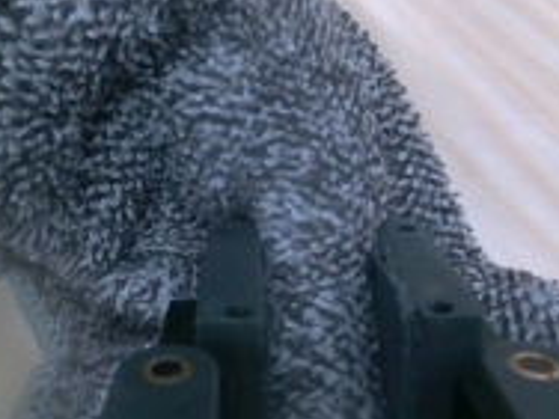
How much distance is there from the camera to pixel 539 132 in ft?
0.447

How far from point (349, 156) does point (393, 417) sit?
0.038m

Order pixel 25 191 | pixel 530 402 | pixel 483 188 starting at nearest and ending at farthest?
pixel 530 402, pixel 25 191, pixel 483 188

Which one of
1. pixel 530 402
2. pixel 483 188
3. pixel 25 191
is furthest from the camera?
pixel 483 188

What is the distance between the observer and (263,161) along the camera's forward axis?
0.092 metres

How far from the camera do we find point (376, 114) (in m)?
0.106

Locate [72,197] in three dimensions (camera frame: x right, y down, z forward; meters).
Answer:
(-0.028, -0.002, 0.087)

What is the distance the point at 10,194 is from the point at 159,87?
2.5cm

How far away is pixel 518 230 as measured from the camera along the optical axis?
130 millimetres

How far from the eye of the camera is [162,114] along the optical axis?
0.091 metres

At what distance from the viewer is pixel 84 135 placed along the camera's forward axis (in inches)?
3.47

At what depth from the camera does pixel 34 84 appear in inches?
3.26

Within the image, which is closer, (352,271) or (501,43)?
(352,271)

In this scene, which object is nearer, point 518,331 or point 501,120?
point 518,331

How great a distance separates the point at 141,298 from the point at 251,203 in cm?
2.0

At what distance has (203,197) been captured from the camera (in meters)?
0.091

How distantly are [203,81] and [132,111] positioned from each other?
1.1 cm

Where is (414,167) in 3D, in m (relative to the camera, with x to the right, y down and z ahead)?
(0.021, -0.007, 0.104)

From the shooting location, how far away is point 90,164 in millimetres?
88

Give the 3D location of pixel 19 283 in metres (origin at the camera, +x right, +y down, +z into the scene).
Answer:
(-0.040, 0.011, 0.097)

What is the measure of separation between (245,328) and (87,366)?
2.8 cm

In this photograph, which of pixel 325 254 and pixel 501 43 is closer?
pixel 325 254
